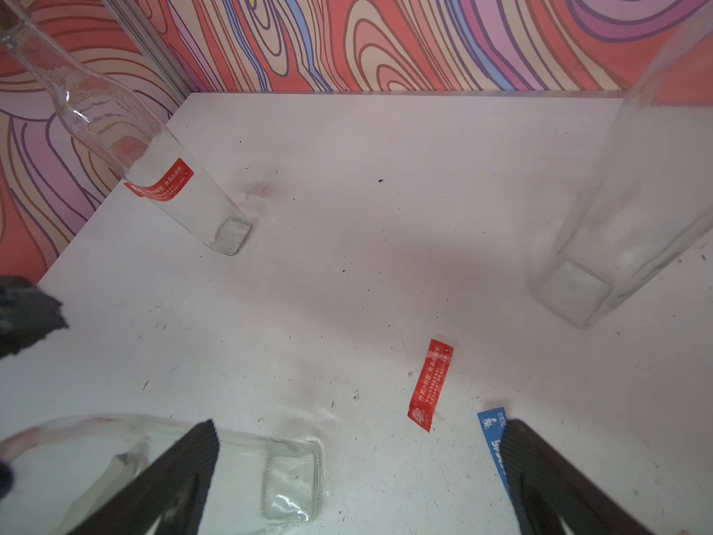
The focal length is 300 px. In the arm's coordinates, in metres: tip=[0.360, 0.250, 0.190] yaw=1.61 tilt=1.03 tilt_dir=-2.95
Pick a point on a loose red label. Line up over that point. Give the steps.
Loose red label: pixel (431, 384)
Going straight down, the gripper lands at: (416, 454)
Gap right in the image ≈ 0.018 m
Gap up in the image ≈ 0.049 m
Image right, in the arm's axes = (cos(yaw), sin(yaw)) = (cos(1.61), sin(1.61)) = (-0.039, 0.999)
Image up, in the arm's axes = (-sin(yaw), cos(yaw)) = (-0.999, -0.039)
Move = gap right × image right + gap up × image up = 0.018 × (-0.039, 0.999) + 0.049 × (-0.999, -0.039) = (-0.050, 0.016) m
New position = tip + move = (0.360, 0.250) + (-0.050, 0.016) = (0.310, 0.266) m
Distance to move = √((-0.050)² + 0.016²) = 0.052 m
Lined up already (within 0.02 m)? 0.052 ≥ 0.02, so no
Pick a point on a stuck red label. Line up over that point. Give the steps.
Stuck red label: pixel (161, 182)
Going straight down, the gripper lands at: (416, 454)
Gap right in the image ≈ -0.220 m
Gap up in the image ≈ 0.214 m
Image right, in the arm's axes = (cos(yaw), sin(yaw)) = (cos(1.61), sin(1.61)) = (-0.039, 0.999)
Image up, in the arm's axes = (-sin(yaw), cos(yaw)) = (-0.999, -0.039)
Move = gap right × image right + gap up × image up = -0.220 × (-0.039, 0.999) + 0.214 × (-0.999, -0.039) = (-0.205, -0.228) m
New position = tip + move = (0.360, 0.250) + (-0.205, -0.228) = (0.155, 0.022) m
Distance to move = √((-0.205)² + (-0.228)²) = 0.307 m
Lined up already (within 0.02 m)? 0.307 ≥ 0.02, so no
